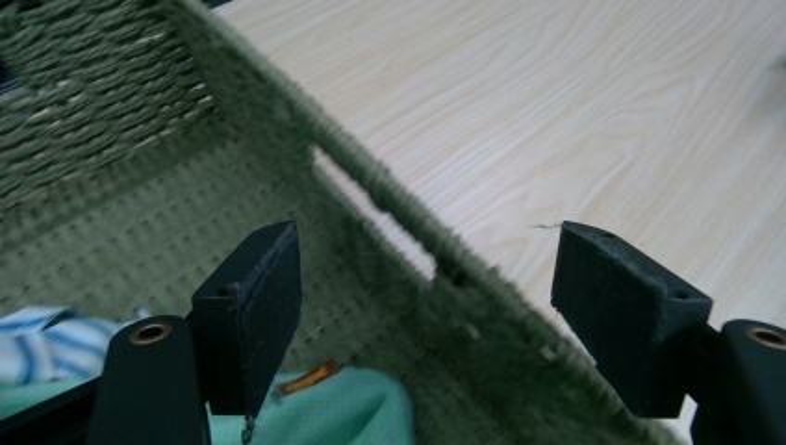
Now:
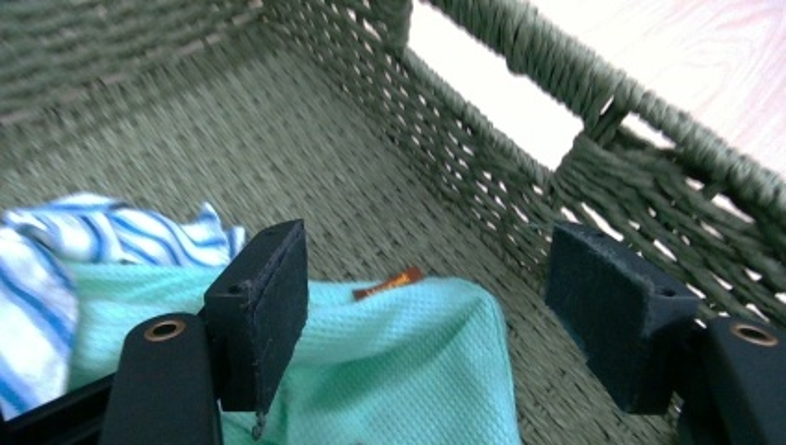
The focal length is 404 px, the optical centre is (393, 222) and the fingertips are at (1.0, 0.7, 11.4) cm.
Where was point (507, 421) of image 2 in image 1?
out of view
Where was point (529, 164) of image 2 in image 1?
[413, 276]
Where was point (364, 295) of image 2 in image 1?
[288, 390]
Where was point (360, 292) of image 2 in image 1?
[286, 385]
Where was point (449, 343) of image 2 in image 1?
[360, 435]
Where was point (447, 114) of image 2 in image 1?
[351, 223]
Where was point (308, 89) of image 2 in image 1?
[252, 178]
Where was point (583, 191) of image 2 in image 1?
[450, 309]
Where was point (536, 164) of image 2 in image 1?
[419, 276]
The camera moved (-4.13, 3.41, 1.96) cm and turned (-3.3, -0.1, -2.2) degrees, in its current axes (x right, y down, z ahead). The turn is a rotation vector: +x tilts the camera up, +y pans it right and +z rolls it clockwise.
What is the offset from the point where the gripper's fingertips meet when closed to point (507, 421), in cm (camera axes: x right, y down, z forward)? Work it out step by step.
Match in image 1: out of view, so can't triangulate
Depth by eye ≈ 14.6 cm
Right of the camera = (x − centre x) × depth / focal length = (507 − 393) × 14.6 / 404 = 4.1 cm
Down from the camera = (y − centre y) × depth / focal length = (421 − 222) × 14.6 / 404 = 7.2 cm
From the fingertips = (right, down, depth) − fingertips = (4.1, 7.2, 14.6) − (1.0, 0.7, 11.4) = (3.1, 6.5, 3.2) cm
Between the fingers? no
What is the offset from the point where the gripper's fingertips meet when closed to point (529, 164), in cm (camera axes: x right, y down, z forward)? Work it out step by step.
Match in image 1: (413, 276)
Lens distortion: small
Corrected for the turn = (413, 276) rotated by (3.3, 0.1, 2.2) degrees = (412, 253)
Parallax in x = 412 − 529 = -117 px
Pixels from centre = 412 − 393 = 19 px
Depth = (focal length × move right − pixels from centre × move ahead) / parallax = (404 × (-4.13) − 19 × 1.96) / (-117) = (-1668.52 − 37.24) / (-117) = -1705.76 / (-117) = 14.6 cm
Right of the camera = (x − centre x) × depth / focal length = (529 − 393) × 14.6 / 404 = 4.9 cm
Down from the camera = (y − centre y) × depth / focal length = (164 − 222) × 14.6 / 404 = -2.1 cm
From the fingertips = (right, down, depth) − fingertips = (4.9, -2.1, 14.6) − (1.0, 0.7, 11.4) = (3.9, -2.8, 3.2) cm
Between the fingers? no
